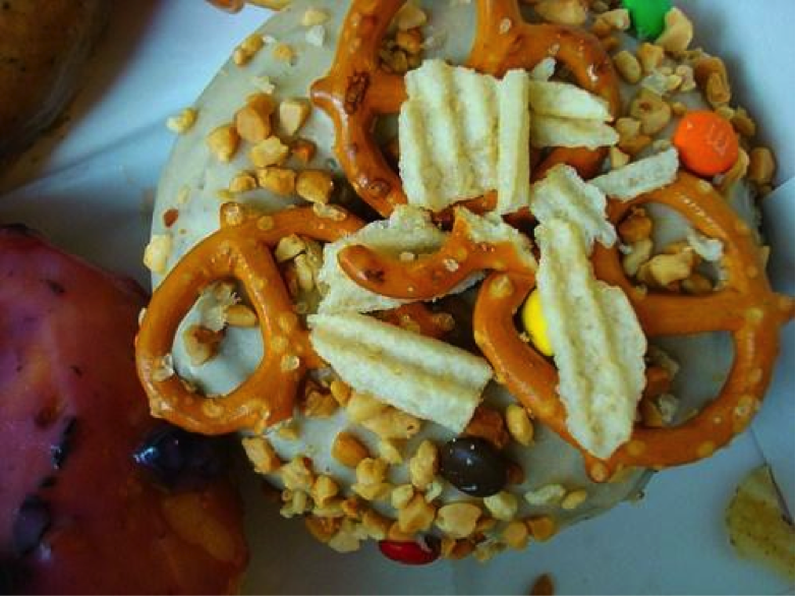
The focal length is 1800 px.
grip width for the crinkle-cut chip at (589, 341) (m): 0.014
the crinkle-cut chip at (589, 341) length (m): 0.037
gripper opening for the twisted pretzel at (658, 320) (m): 0.047
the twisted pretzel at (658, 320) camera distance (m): 0.288
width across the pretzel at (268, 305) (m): 0.039
